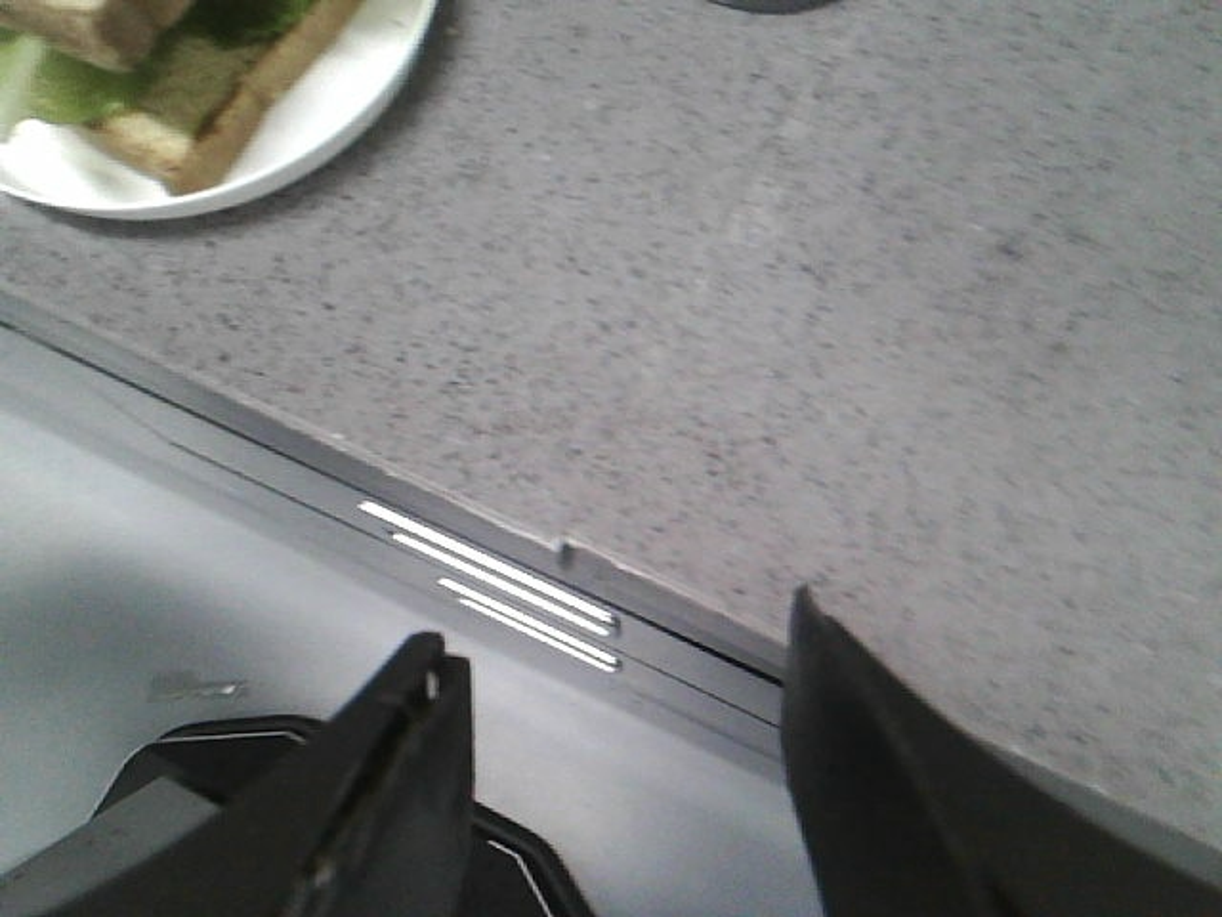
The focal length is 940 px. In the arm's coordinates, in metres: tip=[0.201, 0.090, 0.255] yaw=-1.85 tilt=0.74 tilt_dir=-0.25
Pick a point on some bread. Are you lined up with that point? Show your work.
Bread: pixel (107, 33)
Where the gripper would land if lowered straight down: (654, 803)
Offset right in the image ≈ -0.136 m
Offset up in the image ≈ 0.181 m
Image right, in the arm's axes = (cos(yaw), sin(yaw)) = (cos(-1.85), sin(-1.85)) = (-0.276, -0.961)
Image up, in the arm's axes = (-sin(yaw), cos(yaw)) = (0.961, -0.276)
Move = offset right × image right + offset up × image up = -0.136 × (-0.276, -0.961) + 0.181 × (0.961, -0.276) = (0.211, 0.081) m
Target = tip + move = (0.201, 0.090) + (0.211, 0.081) = (0.412, 0.171) m
Length of the move = √(0.211² + 0.081²) = 0.226 m
Lined up (within 0.02 m)? 0.226 ≥ 0.02, so no
